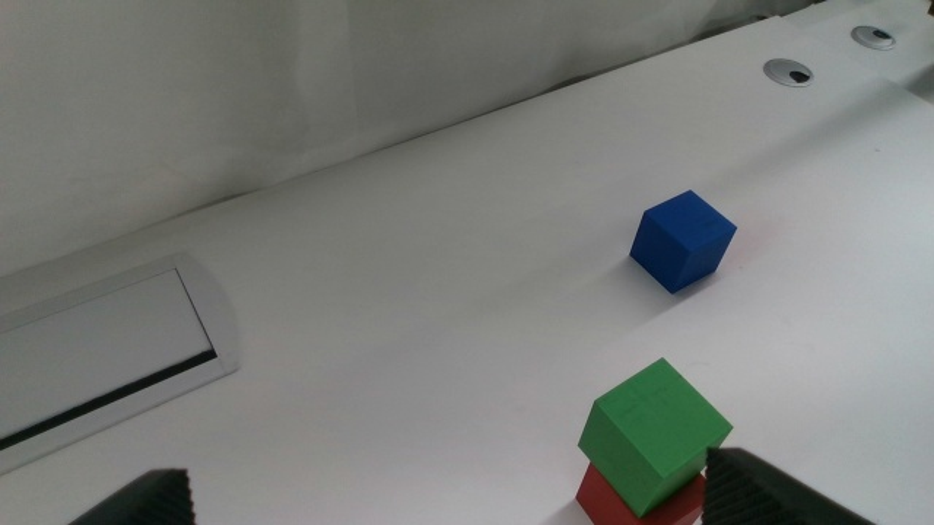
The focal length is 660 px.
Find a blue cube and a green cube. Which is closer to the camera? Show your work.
Blue cube: pixel (686, 232), depth ≈ 45.1 cm
Green cube: pixel (653, 428), depth ≈ 28.9 cm
Comparison: 28.9 < 45.1
Closer: green cube
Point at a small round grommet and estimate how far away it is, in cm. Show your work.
Location: (867, 35)
Opposite edges: (853, 31), (893, 44)
Size in the image = √((893 − 853)² + (44 − 31)²) = 42 px
Actual size ≈ 4.2 cm
Depth = focal length × actual size ÷ size in the image = 660 × 4.2 ÷ 42 = 66.0 cm
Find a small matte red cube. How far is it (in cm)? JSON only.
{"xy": [591, 498], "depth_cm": 34.8}
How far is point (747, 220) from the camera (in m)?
0.521
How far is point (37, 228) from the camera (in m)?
0.466
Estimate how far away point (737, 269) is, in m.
0.489
